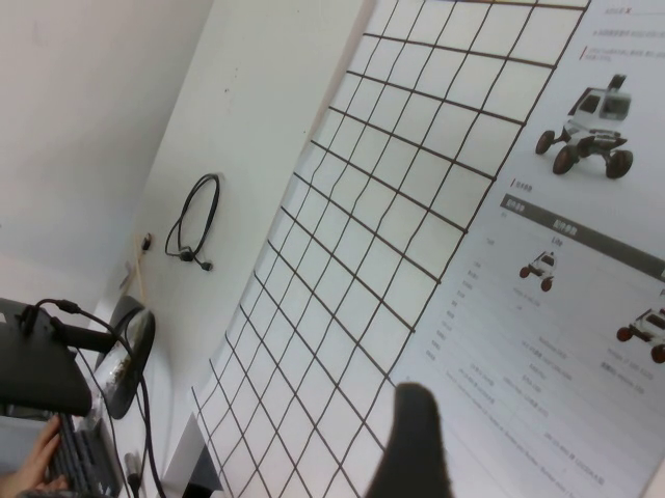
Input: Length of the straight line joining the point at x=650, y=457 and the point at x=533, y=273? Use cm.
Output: ~12.2cm.
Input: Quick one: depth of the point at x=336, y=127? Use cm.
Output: ~64.2cm.
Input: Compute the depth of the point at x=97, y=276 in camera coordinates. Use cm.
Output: ~133.9cm.
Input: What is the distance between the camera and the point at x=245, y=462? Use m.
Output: ~0.603m.
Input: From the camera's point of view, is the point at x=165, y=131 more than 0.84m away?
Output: Yes.
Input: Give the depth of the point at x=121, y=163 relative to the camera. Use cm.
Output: ~125.5cm.
